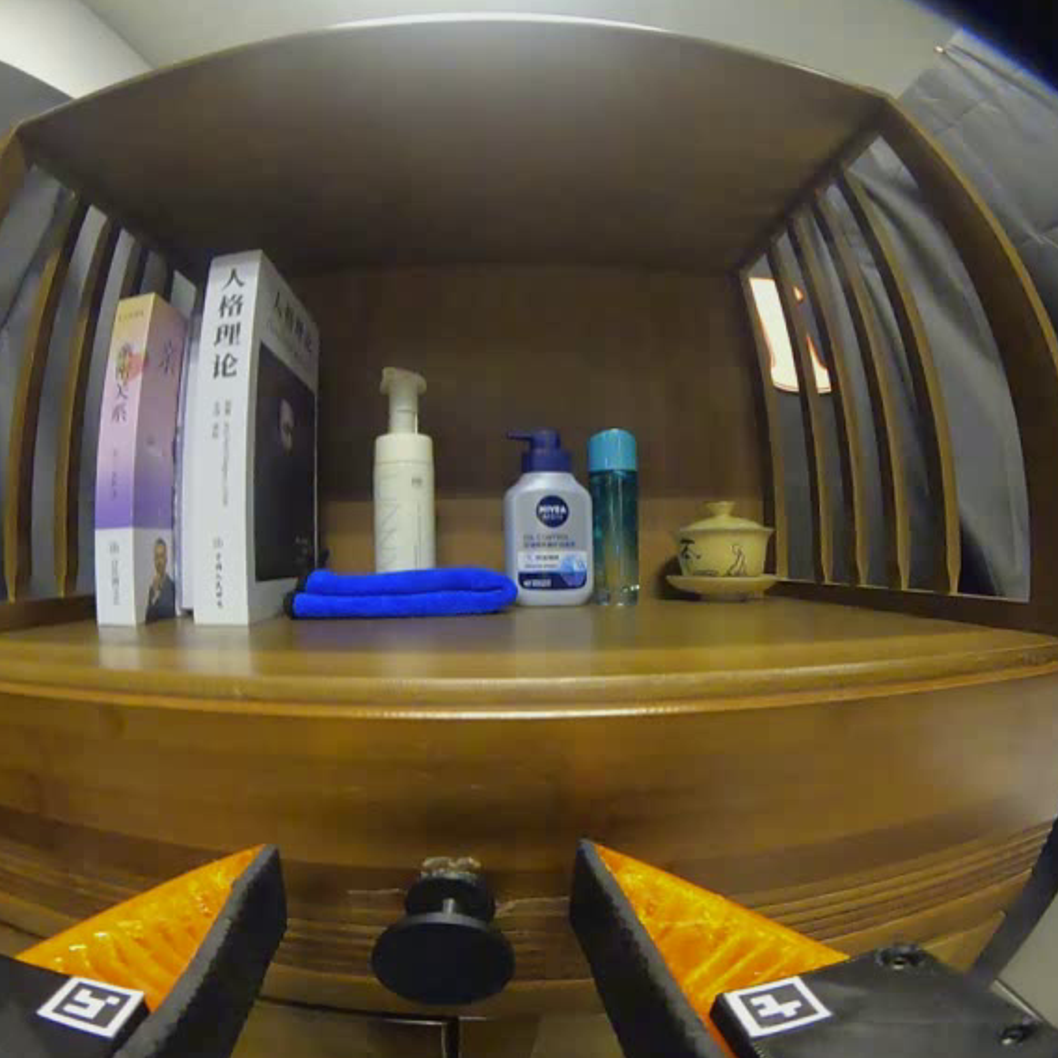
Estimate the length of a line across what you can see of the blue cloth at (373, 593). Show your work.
Actual size: about 13.5 cm
Edges: (295, 595), (516, 591)
Size in pixels = sqrt((516 - 295)^2 + (595 - 591)^2) = 221 px
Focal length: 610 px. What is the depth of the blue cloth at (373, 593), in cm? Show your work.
Depth = focal length * actual size / size in pixels = 610 * 13.5 / 221 = 37.3 cm
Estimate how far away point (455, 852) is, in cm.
17.4
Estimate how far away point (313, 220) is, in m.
0.404
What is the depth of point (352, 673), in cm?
19.5
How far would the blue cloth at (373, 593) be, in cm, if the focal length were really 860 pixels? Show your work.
Depth = focal length * actual size / size in pixels = 860 * 13.5 / 221 = 52.5 cm
